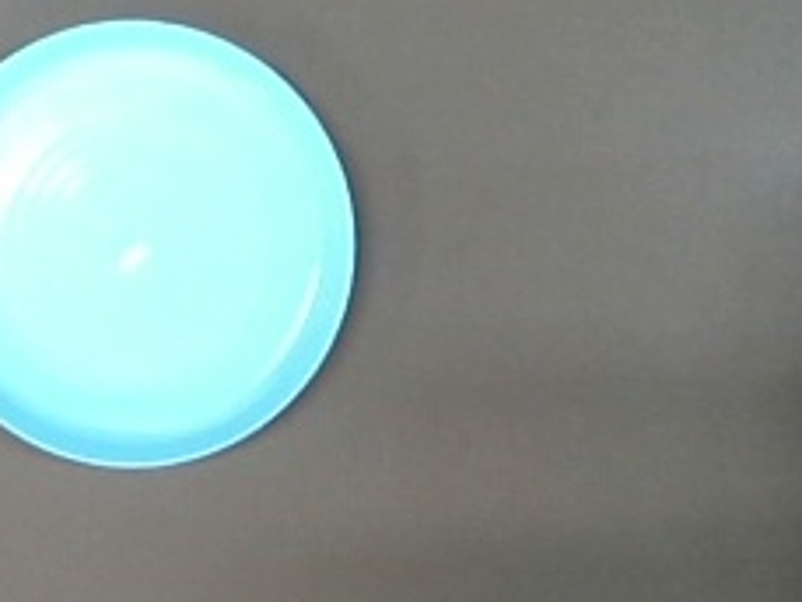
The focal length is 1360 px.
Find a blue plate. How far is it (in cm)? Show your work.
Position in the image: (134, 246)
Edges: (133, 22), (133, 467)
Size in the image = 467 - 22 = 445 px
True size ≈ 18.6 cm
Depth = focal length * true size / size in the image = 1360 * 18.6 / 445 = 56.8 cm
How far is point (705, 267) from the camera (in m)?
0.583
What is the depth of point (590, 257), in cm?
58.3
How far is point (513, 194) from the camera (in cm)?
58.1
